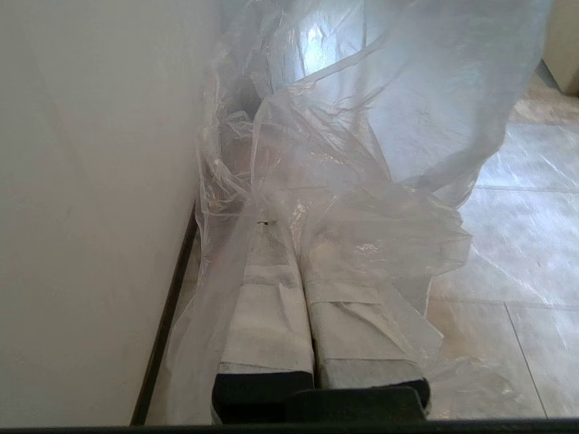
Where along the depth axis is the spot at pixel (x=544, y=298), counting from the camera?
951 millimeters.
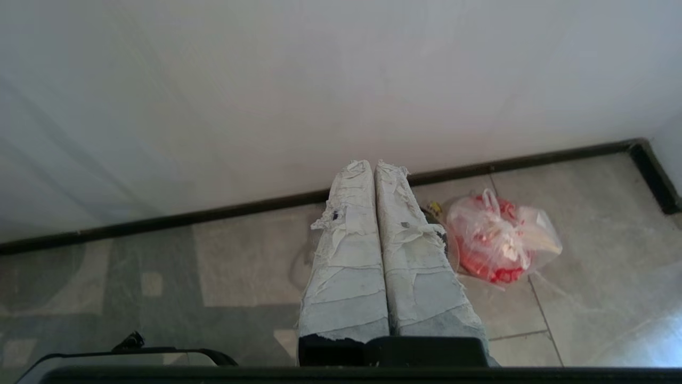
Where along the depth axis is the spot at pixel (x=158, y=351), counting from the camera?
487 millimeters.
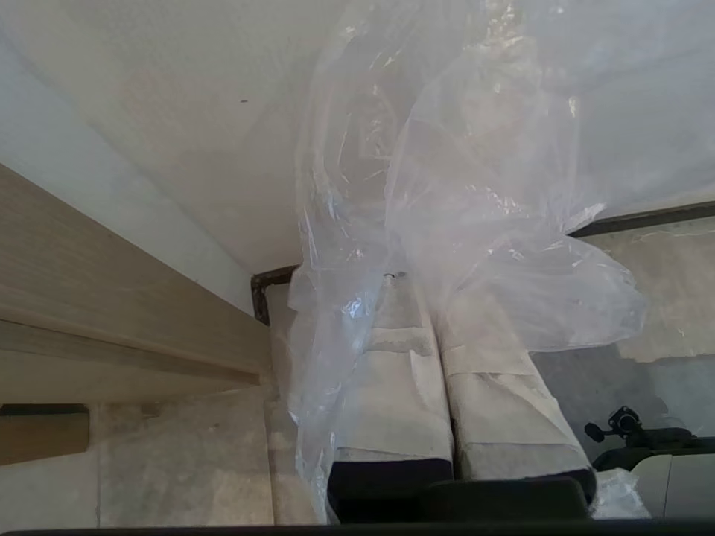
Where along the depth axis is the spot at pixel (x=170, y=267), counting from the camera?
439 millimeters.
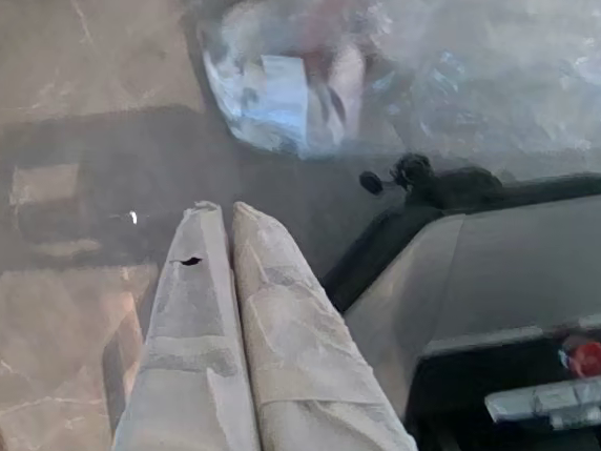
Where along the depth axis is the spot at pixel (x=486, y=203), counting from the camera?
537 millimeters.
